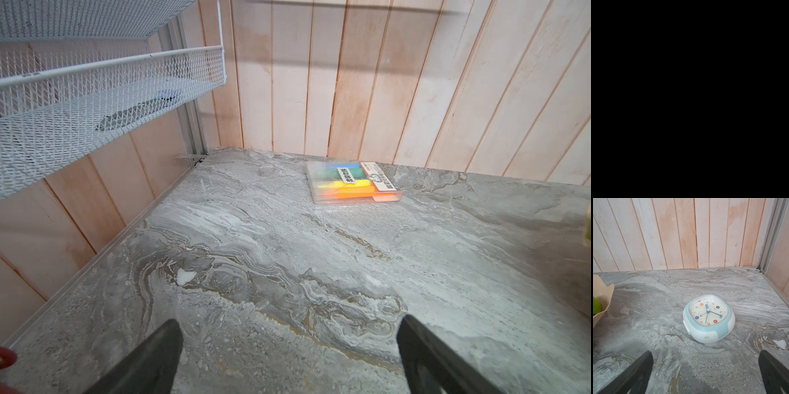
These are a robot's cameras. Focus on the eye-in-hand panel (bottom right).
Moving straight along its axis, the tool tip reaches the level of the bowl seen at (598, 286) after 0.19 m.
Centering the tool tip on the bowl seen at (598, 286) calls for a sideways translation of 0.26 m left.
